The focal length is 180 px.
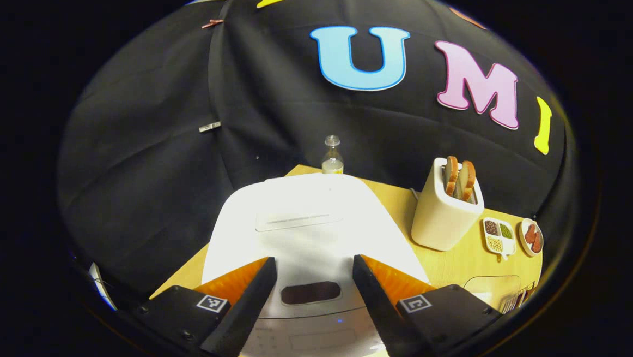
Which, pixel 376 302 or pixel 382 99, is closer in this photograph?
pixel 376 302

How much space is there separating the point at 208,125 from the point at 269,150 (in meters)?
0.322

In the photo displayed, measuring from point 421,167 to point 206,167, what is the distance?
887mm

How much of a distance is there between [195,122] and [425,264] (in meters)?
0.977

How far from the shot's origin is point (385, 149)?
533 millimetres

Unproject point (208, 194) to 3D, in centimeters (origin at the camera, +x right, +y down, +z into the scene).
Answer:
(-53.2, 8.3, 73.6)

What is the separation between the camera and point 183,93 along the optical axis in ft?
1.603

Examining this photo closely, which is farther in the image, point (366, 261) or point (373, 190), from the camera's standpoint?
point (373, 190)

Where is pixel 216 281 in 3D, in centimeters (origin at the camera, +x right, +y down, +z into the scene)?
(-7.2, 8.3, 8.8)

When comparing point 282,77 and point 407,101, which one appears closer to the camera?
point 407,101

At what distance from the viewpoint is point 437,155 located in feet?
1.499

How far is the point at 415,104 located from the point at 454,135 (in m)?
0.160

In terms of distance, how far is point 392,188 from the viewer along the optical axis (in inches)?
21.58

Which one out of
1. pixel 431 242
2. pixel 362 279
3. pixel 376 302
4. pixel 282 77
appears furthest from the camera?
pixel 282 77

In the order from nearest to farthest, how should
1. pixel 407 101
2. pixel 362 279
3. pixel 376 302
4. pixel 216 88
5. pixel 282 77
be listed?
pixel 376 302 → pixel 362 279 → pixel 407 101 → pixel 282 77 → pixel 216 88

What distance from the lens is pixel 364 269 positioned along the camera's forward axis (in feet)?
0.395

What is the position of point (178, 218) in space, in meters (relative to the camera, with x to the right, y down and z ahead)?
(-0.646, 0.202, 0.605)

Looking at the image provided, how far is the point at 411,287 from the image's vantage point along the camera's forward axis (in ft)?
0.267

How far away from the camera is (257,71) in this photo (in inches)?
20.72

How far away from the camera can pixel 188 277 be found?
26.8 centimetres

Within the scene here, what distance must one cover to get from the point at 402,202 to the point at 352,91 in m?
0.423

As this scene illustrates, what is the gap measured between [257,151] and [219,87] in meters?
0.398

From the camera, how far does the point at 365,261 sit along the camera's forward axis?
13.5 centimetres
